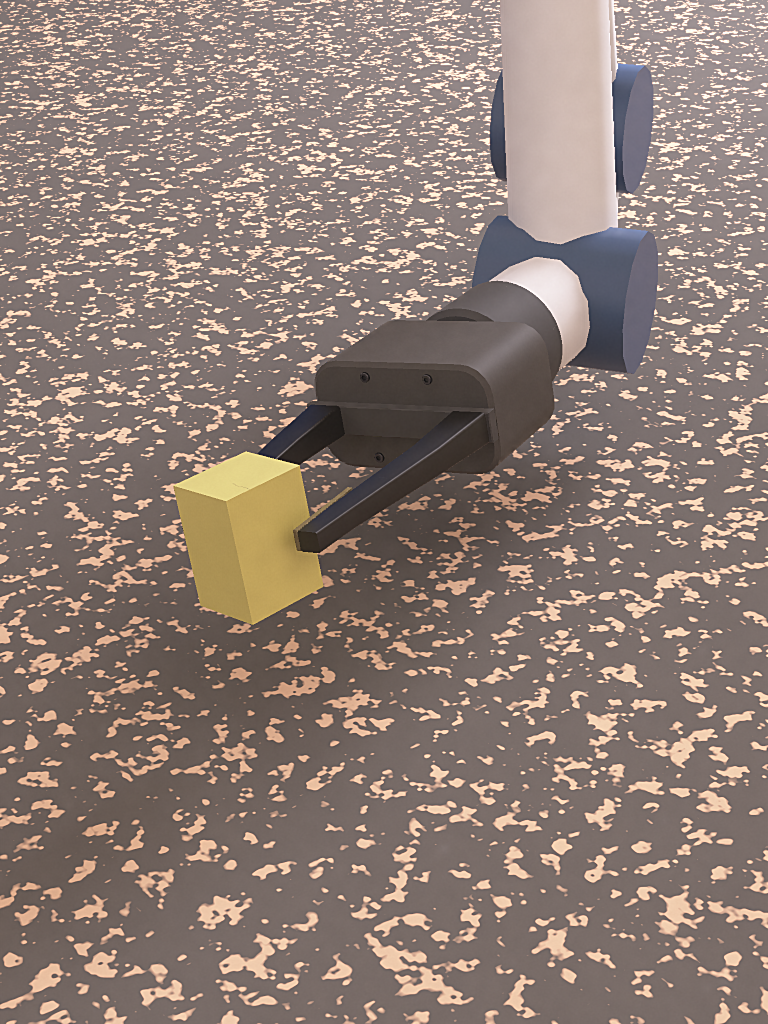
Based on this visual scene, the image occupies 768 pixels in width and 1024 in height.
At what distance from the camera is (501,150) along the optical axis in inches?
44.56

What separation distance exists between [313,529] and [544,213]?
0.995 ft

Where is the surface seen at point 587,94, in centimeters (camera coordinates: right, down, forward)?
(10.8, -22.2, 97.7)

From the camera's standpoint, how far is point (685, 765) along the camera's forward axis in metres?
0.760

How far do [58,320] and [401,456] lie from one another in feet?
1.507

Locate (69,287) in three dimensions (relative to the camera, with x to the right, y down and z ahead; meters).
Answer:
(-0.213, -0.152, 1.247)

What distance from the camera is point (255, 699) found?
2.657 feet

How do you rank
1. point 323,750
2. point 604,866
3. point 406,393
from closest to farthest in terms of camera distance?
point 604,866
point 323,750
point 406,393

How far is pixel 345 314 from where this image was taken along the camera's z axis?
119.4 cm

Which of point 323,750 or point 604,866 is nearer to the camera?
point 604,866

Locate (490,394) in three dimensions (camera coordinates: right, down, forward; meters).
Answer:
(0.048, -0.053, 0.837)

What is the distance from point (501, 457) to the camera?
33.55 inches

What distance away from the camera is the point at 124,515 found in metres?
0.962

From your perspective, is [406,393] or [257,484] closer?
[257,484]

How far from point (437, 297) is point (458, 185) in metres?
0.228

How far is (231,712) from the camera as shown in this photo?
2.630 feet

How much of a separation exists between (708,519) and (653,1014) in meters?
0.358

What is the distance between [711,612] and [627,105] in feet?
1.222

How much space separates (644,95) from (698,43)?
0.674 m

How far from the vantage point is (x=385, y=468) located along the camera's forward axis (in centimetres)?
79.6

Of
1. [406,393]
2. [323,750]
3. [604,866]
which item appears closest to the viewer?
[604,866]

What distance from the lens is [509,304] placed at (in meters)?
0.912
